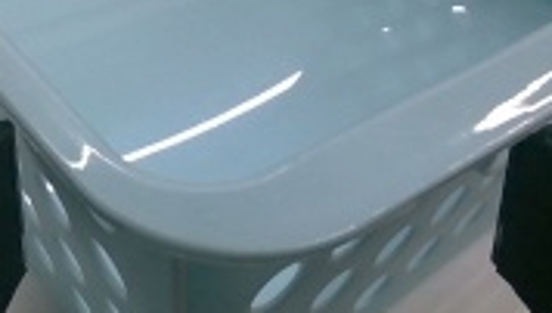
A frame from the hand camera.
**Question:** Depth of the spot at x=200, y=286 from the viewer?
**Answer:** The camera is 7.9 cm from the spot at x=200, y=286.

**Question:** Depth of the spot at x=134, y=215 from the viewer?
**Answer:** The camera is 7.1 cm from the spot at x=134, y=215.

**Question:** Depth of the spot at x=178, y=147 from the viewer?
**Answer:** The camera is 18.5 cm from the spot at x=178, y=147.

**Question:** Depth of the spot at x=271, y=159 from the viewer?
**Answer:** The camera is 18.6 cm from the spot at x=271, y=159.

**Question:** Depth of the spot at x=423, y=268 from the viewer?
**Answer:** The camera is 15.4 cm from the spot at x=423, y=268.

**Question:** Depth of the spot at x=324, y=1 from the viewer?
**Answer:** The camera is 24.2 cm from the spot at x=324, y=1.

